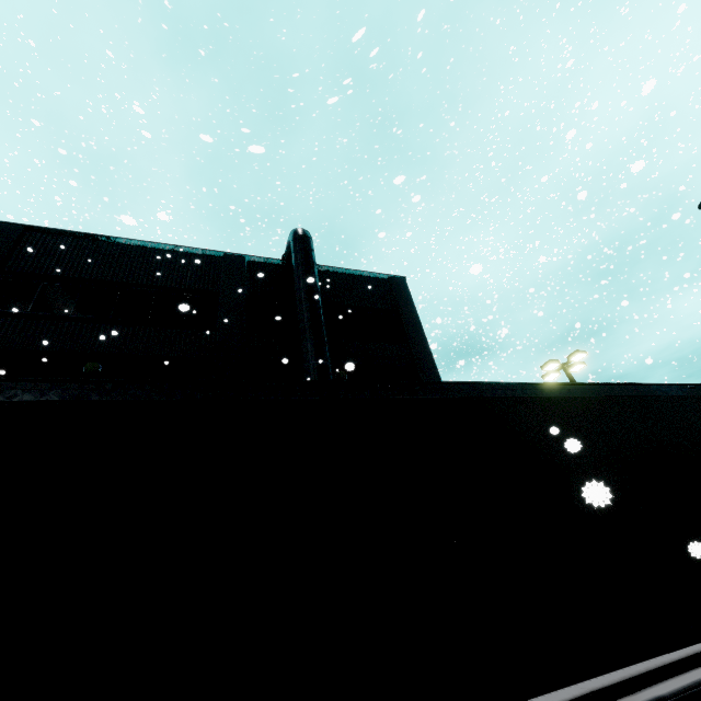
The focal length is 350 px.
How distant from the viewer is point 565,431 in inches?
176

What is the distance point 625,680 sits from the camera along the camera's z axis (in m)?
5.73

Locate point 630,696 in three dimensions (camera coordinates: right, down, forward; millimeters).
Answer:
(4457, 5504, 5582)

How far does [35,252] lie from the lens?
12.8m

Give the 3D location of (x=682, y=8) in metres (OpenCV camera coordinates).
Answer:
(6.65, -6.85, 7.02)

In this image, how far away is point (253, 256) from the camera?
15781 mm

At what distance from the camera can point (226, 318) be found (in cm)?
1331

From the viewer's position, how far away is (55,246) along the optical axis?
13.2 meters

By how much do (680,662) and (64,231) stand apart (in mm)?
20939

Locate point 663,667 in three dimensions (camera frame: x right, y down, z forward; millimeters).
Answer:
(5378, 5453, 6027)

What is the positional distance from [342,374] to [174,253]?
346 inches

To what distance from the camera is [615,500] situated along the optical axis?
159 inches

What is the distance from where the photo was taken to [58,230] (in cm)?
1342

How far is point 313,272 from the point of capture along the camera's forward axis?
13.9 meters
